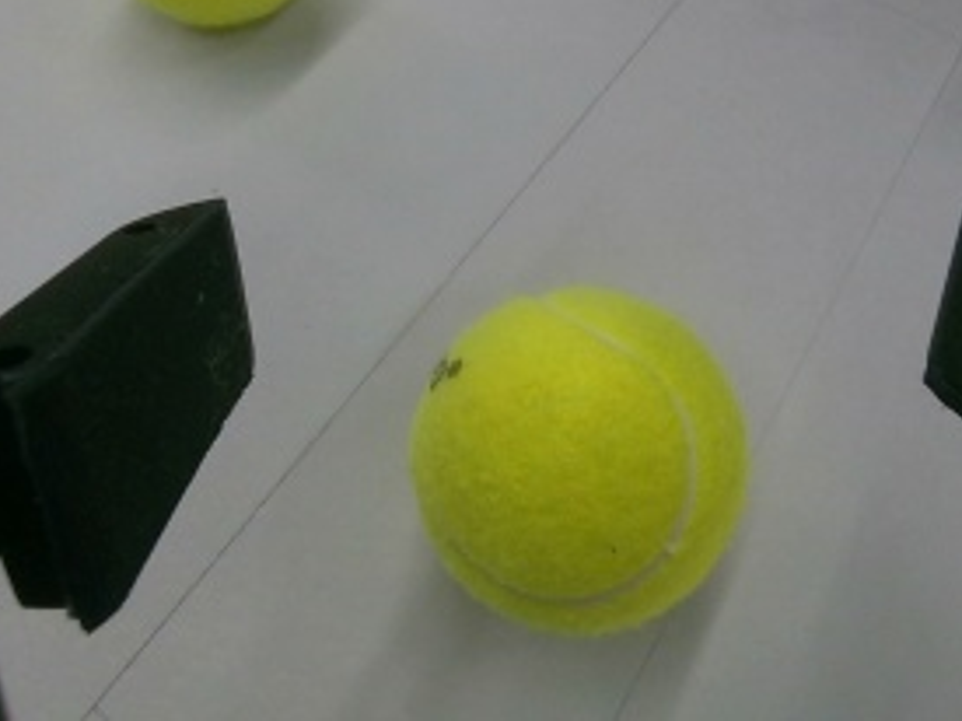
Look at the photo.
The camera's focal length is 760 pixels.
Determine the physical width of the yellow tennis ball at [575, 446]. 2.4 inches
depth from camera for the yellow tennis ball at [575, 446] 4.8 inches
